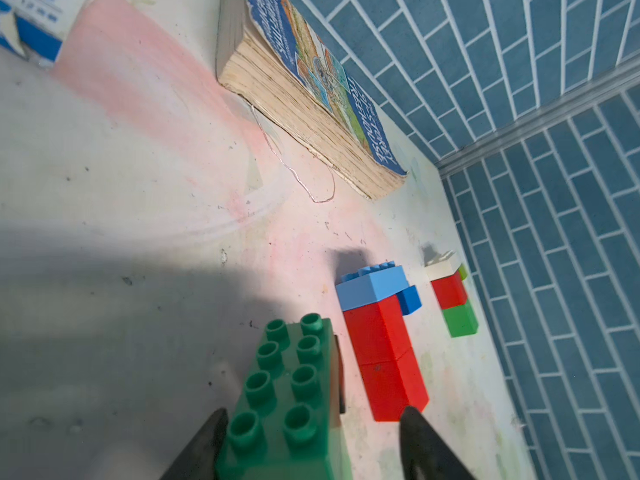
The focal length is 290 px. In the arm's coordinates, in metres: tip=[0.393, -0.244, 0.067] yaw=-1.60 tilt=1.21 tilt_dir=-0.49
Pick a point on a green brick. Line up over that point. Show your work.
Green brick: at (459, 318)
Where the gripper would land: (219, 416)
Offset right in the image: about 0.324 m
Offset up in the image: about 0.111 m
Image right, in the arm's axes = (cos(yaw), sin(yaw)) = (cos(-1.60), sin(-1.60)) = (-0.029, -1.000)
Image up, in the arm's axes = (-sin(yaw), cos(yaw)) = (1.000, -0.029)
Move = offset right * image right + offset up * image up = 0.324 * (-0.029, -1.000) + 0.111 * (1.000, -0.029) = (0.102, -0.327) m
Target = tip + move = (0.393, -0.244) + (0.102, -0.327) = (0.495, -0.571) m
Length of the move = sqrt(0.102^2 + (-0.327)^2) = 0.343 m
Lined up already (within 0.02 m)? 0.343 >= 0.02, so no
